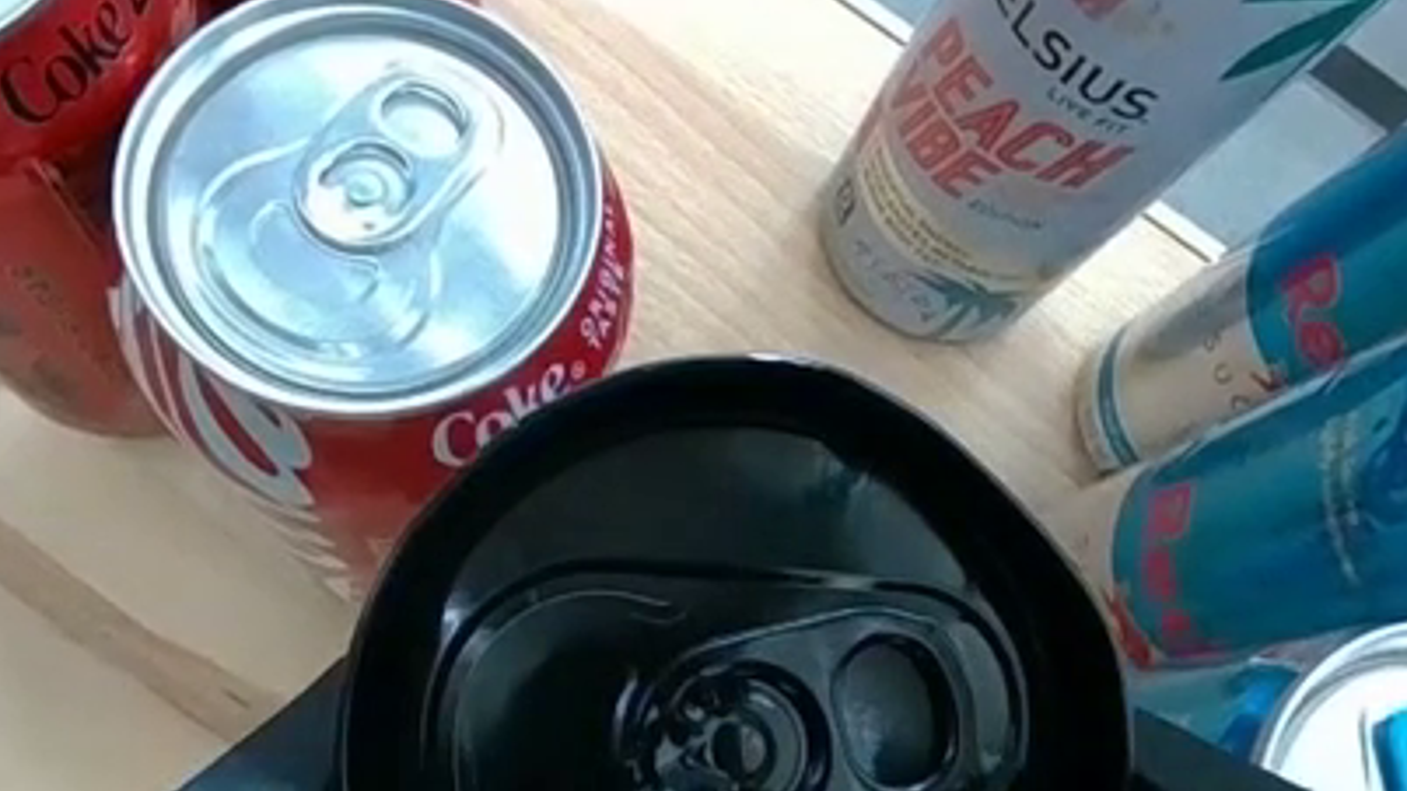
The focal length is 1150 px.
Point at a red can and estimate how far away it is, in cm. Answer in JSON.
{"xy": [369, 201], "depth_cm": 12.8}
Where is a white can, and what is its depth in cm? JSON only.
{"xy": [1125, 22], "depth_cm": 16.2}
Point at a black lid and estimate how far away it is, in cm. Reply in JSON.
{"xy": [736, 719], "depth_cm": 7.9}
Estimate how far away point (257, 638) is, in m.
0.280
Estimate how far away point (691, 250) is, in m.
0.269
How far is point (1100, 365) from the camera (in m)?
0.263
